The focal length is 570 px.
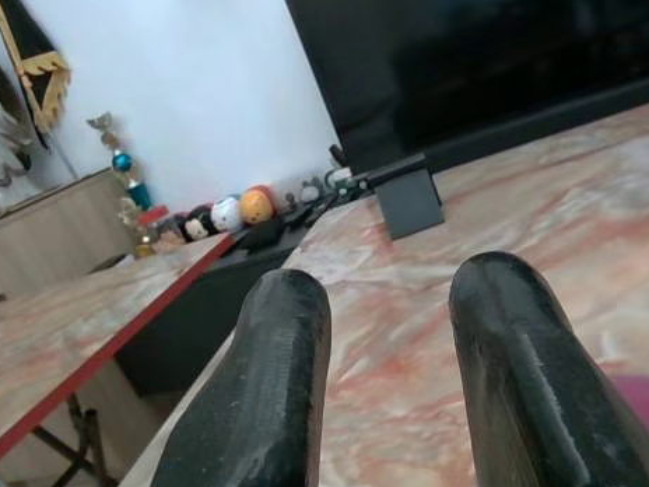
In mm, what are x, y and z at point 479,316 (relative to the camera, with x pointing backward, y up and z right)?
(-88, -12, 25)

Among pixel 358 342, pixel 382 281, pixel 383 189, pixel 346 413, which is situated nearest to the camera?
pixel 346 413

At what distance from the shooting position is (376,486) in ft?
0.95

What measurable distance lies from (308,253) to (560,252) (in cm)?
36.2

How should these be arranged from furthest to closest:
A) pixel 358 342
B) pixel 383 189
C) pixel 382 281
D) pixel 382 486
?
pixel 383 189
pixel 382 281
pixel 358 342
pixel 382 486

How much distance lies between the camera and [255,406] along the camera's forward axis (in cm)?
6.5

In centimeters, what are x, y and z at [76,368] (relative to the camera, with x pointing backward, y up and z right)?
(-68.3, -15.1, -29.9)

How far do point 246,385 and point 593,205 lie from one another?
0.51 meters

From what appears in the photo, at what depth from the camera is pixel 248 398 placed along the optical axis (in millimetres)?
66

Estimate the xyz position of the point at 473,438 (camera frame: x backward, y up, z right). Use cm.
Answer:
(-9.6, -3.4, 2.6)

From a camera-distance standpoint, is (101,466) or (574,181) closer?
(574,181)

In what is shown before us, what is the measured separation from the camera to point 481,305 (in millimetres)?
89

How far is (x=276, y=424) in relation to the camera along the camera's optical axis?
2.46 inches

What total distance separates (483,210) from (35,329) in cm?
76.3

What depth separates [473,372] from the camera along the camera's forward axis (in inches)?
3.49

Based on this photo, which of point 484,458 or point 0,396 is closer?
point 484,458

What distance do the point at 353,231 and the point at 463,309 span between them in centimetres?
65.6

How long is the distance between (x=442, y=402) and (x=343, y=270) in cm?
30.3

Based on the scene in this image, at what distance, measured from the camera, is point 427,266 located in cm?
53.6

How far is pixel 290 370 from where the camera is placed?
7.1cm

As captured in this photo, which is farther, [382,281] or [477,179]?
[477,179]

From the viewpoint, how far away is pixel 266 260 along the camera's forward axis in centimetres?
140.3

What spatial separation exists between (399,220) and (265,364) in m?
0.58
